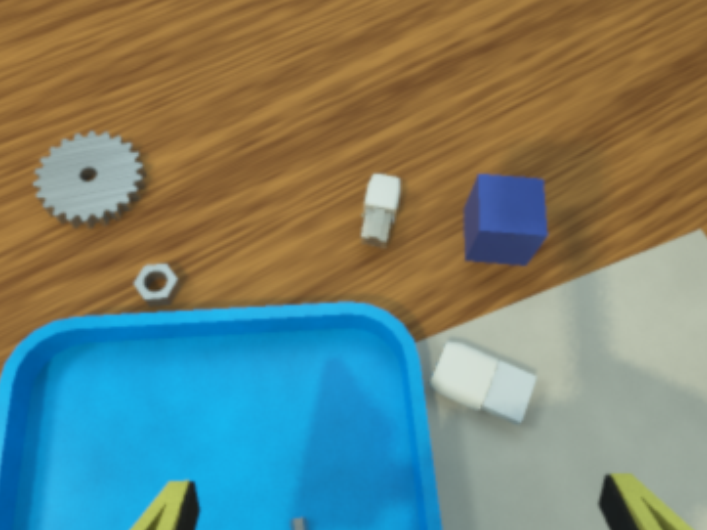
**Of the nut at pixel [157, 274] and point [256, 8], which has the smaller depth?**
The nut at pixel [157, 274] is closer.

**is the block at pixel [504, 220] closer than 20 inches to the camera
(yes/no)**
Yes

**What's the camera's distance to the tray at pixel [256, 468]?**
I'd estimate 23.7 centimeters.

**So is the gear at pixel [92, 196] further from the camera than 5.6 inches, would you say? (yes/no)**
Yes

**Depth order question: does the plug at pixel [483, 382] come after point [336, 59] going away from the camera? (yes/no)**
No

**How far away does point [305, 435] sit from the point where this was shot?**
24.3 centimeters or so.

